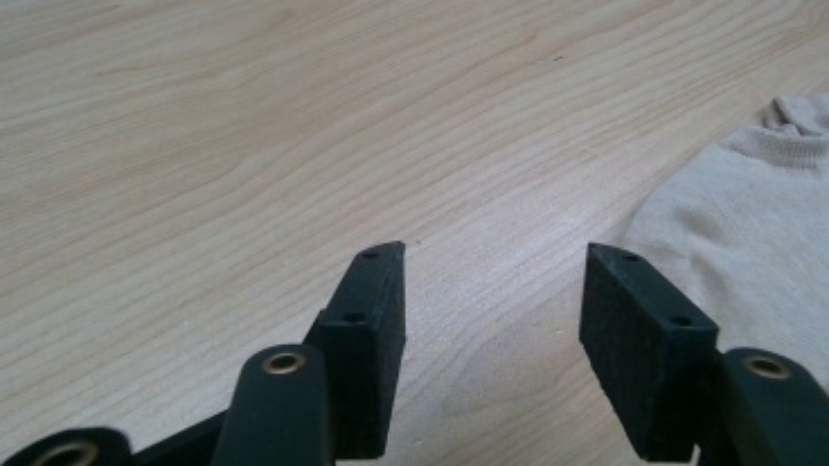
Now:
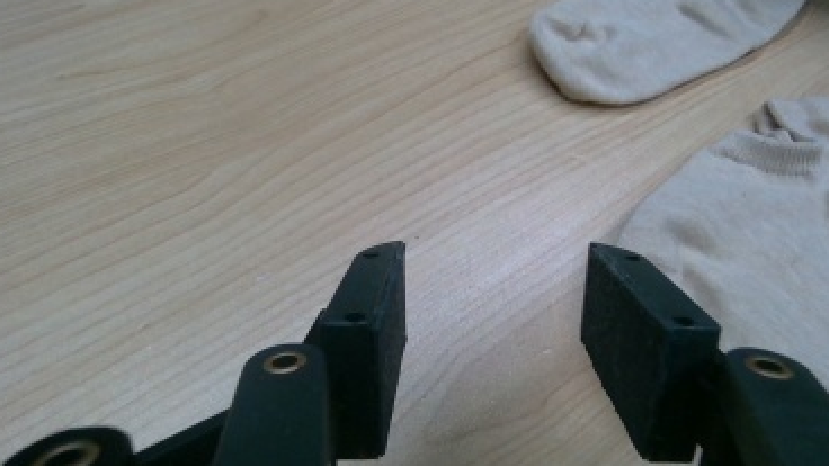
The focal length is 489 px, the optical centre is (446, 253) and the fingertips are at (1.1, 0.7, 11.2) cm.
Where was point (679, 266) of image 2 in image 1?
[687, 253]
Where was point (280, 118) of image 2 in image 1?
[306, 111]
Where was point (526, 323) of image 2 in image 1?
[540, 304]
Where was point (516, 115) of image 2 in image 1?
[532, 110]
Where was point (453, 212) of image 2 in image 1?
[471, 201]
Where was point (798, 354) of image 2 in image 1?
[801, 338]
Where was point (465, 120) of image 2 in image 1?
[483, 114]
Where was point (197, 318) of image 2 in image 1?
[229, 297]
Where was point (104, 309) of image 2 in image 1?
[144, 287]
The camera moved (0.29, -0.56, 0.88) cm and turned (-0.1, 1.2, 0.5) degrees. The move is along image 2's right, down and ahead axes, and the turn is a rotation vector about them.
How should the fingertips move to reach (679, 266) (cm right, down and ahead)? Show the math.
In image 1: (687, 253)
Lens distortion: small
With the camera's turn undone = (687, 253) rotated by (0.1, -1.2, -0.5) degrees = (674, 250)
Disparity in y = 250 - 266 = -16 px
Pixels from centre = 250 - 253 = -3 px
Depth = (focal length * move down - pixels from centre * move ahead) / disparity = (489 * (-0.56) - (-3) * 0.88) / (-16) = (-273.84 - (-2.64)) / (-16) = -271.2 / (-16) = 16.9 cm
Right of the camera = (x - centre x) * depth / focal length = (679 - 446) * 16.9 / 489 = 8.1 cm
Down from the camera = (y - centre y) * depth / focal length = (266 - 253) * 16.9 / 489 = 0.4 cm
From the fingertips = (right, down, depth) - fingertips = (8.1, 0.4, 16.9) - (1.1, 0.7, 11.2) = (7.0, -0.3, 5.7) cm
Would the fingertips close on that exact spot? no
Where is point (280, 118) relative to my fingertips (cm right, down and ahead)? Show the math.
In image 1: (306, 111)
Lens distortion: small
With the camera's turn undone = (306, 111) rotated by (0.1, -1.2, -0.5) degrees = (294, 110)
Disparity in x = 294 - 280 = 14 px
Pixels from centre = 294 - 446 = -152 px
Depth = (focal length * move right - pixels from centre * move ahead) / disparity = (489 * 0.29 - (-152) * 0.88) / 14 = (141.81 - (-133.76)) / 14 = 275.57 / 14 = 19.7 cm
Right of the camera = (x - centre x) * depth / focal length = (280 - 446) * 19.7 / 489 = -6.7 cm
Down from the camera = (y - centre y) * depth / focal length = (118 - 253) * 19.7 / 489 = -5.4 cm
From the fingertips = (right, down, depth) - fingertips = (-6.7, -5.4, 19.7) - (1.1, 0.7, 11.2) = (-7.8, -6.1, 8.5) cm
Would the fingertips close on that exact spot? no
